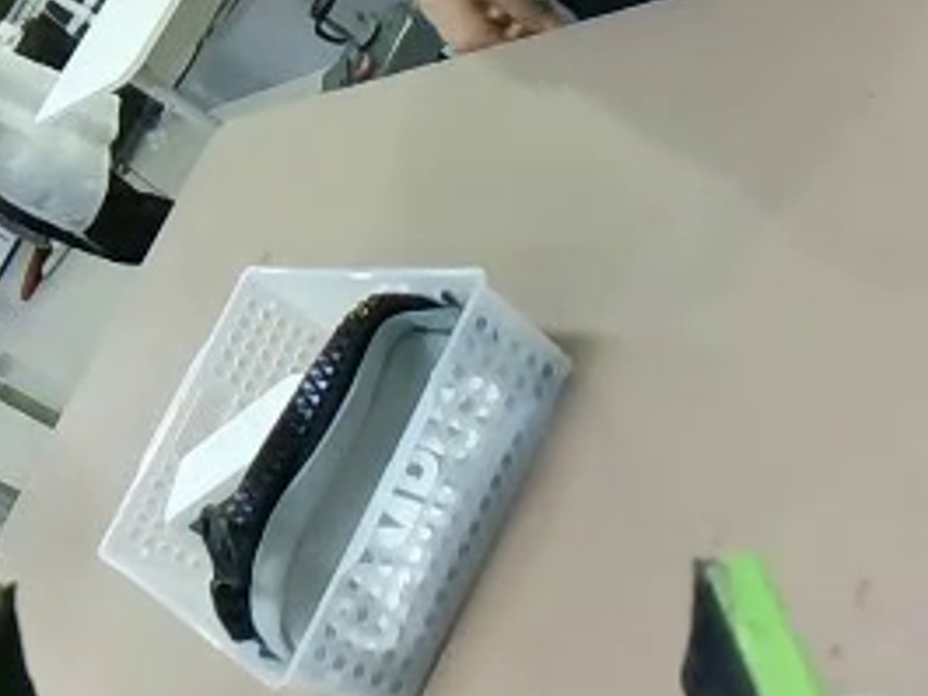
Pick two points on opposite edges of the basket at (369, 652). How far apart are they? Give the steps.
Real span: about 21.0 cm
Opposite edges: (239, 661), (435, 270)
Span in the image = sqrt((435 - 239)^2 + (661 - 270)^2) = 437 px
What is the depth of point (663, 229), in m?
0.60
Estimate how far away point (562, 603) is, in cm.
51.8
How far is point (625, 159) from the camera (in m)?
0.66
